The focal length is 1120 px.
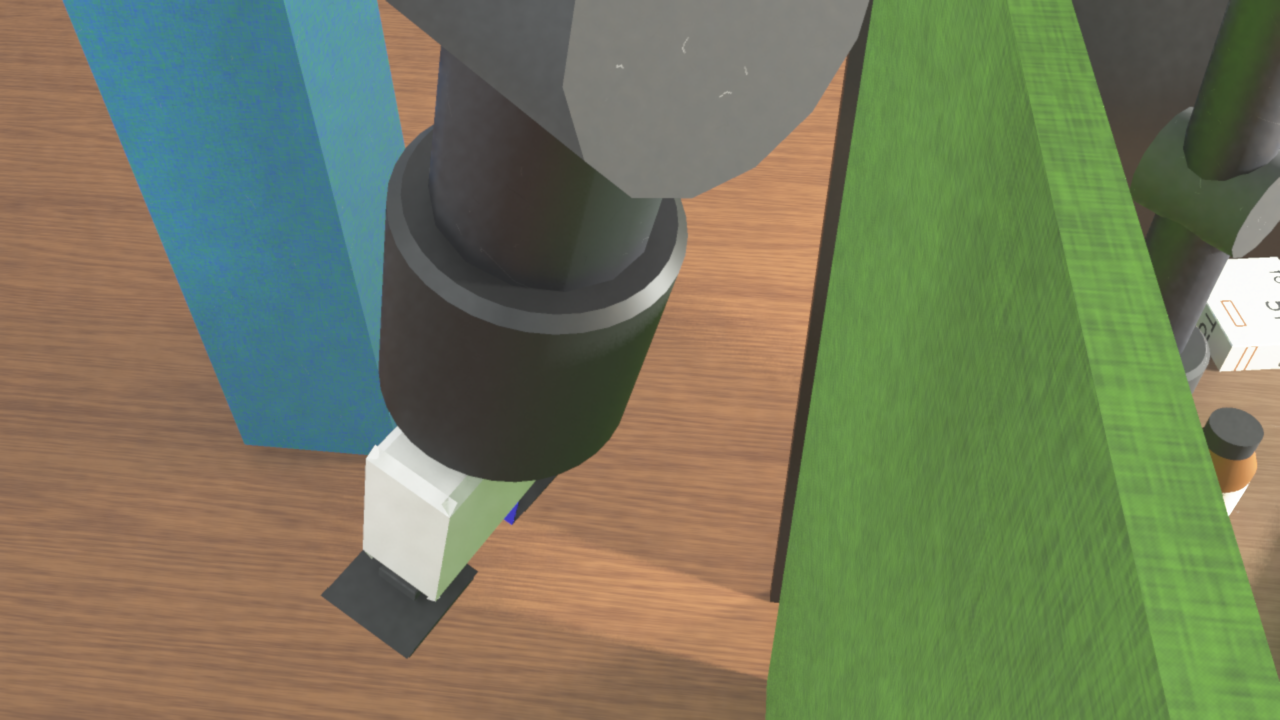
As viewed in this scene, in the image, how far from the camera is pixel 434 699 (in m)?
1.447

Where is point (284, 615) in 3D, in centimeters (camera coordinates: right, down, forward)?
(-48.6, 34.9, 153.4)

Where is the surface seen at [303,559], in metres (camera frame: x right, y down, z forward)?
(-0.478, 0.284, 1.596)

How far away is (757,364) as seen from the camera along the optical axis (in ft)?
6.083

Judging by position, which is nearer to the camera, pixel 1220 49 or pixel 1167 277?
pixel 1220 49

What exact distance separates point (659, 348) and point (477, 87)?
168.1 cm

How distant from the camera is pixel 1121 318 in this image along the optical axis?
254 millimetres

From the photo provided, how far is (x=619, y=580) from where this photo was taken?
156.9cm

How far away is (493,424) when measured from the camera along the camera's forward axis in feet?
0.874

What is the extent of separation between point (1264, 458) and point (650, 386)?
1.141 metres

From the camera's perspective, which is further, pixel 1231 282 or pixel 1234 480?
pixel 1231 282

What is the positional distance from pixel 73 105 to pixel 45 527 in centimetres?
114.1

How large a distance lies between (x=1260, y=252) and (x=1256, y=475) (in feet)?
1.213

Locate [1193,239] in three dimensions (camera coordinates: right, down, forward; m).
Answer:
(0.341, -0.074, 0.693)

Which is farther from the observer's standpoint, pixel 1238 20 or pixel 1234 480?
pixel 1234 480

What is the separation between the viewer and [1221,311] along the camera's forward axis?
0.814m

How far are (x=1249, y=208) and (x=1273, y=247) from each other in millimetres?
439

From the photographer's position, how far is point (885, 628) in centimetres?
50.2

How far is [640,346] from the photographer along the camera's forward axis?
0.263 metres

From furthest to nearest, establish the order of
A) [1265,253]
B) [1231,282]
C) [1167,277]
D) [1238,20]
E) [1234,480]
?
1. [1265,253]
2. [1231,282]
3. [1167,277]
4. [1234,480]
5. [1238,20]

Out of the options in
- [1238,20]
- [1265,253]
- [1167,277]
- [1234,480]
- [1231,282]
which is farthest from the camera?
[1265,253]

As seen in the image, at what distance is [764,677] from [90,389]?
1174 mm

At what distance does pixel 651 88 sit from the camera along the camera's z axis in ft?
0.570
